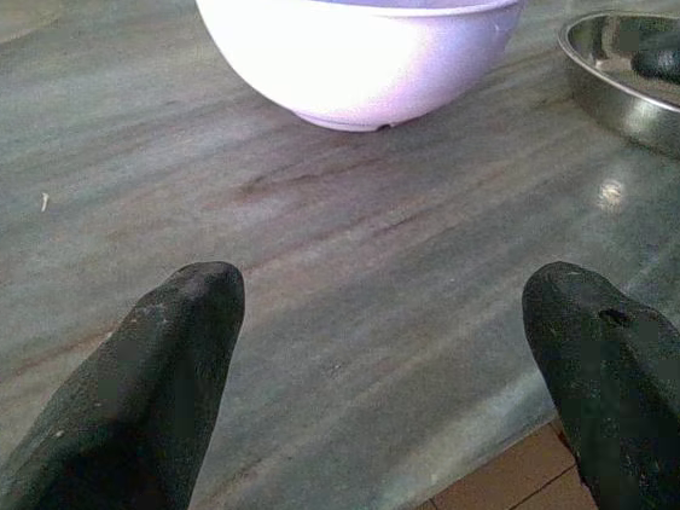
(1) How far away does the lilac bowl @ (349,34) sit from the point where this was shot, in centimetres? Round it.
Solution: 15 cm.
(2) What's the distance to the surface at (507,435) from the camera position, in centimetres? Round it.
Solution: 12 cm.
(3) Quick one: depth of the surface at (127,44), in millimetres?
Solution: 271 mm.
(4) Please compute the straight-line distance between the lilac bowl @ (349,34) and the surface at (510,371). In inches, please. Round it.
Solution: 4 in.
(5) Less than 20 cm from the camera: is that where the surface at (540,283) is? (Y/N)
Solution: Y.
